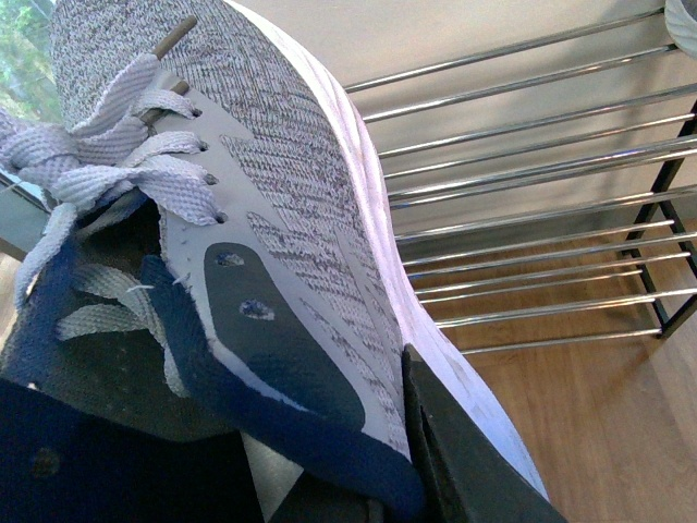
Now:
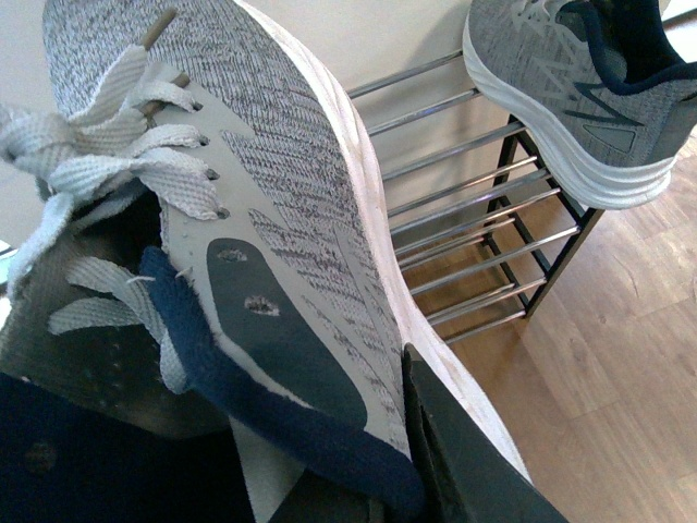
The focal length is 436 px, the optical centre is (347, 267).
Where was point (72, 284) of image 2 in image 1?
moved
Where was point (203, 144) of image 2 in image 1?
moved
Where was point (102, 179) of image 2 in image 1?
moved
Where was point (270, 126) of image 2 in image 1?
moved
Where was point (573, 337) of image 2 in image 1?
out of view
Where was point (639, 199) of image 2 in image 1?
out of view
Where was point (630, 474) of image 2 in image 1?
out of view
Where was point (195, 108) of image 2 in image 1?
moved
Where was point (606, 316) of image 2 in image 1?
out of view
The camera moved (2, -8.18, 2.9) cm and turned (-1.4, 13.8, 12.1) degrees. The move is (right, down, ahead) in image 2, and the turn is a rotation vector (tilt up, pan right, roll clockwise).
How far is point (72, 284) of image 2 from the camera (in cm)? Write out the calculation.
Match in image 1: it moved, so can't triangulate
Depth ≈ 8.5 cm
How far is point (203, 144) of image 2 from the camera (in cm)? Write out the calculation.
Match in image 1: it moved, so can't triangulate
Depth ≈ 9.5 cm
